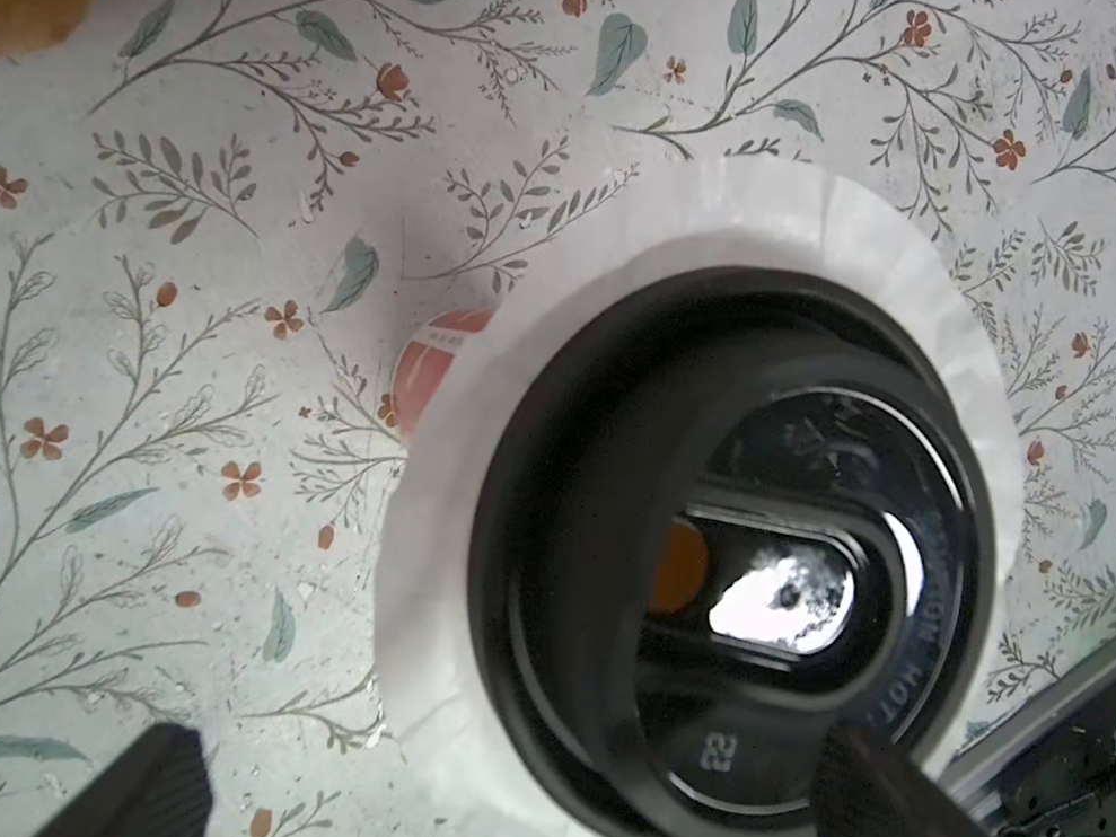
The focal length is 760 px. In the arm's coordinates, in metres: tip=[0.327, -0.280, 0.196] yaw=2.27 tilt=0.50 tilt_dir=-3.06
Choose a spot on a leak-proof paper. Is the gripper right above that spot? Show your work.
Leak-proof paper: at (436, 599)
Where the gripper would land: (489, 682)
Gap right in the picture ~ -0.008 m
Gap up in the picture ~ 0.012 m
Picture right, in the arm's axes = (cos(yaw), sin(yaw)) = (cos(2.27), sin(2.27)) = (-0.644, 0.765)
Picture up, in the arm's axes = (-sin(yaw), cos(yaw)) = (-0.765, -0.644)
Move = gap right * picture right + gap up * picture up = -0.008 * (-0.644, 0.765) + 0.012 * (-0.765, -0.644) = (-0.004, -0.014) m
Goal = tip + move = (0.327, -0.280) + (-0.004, -0.014) = (0.323, -0.294) m
Length of the move = sqrt((-0.004)**2 + (-0.014)**2) = 0.015 m
Lined up (within 0.02 m)? 0.015 < 0.02, so yes
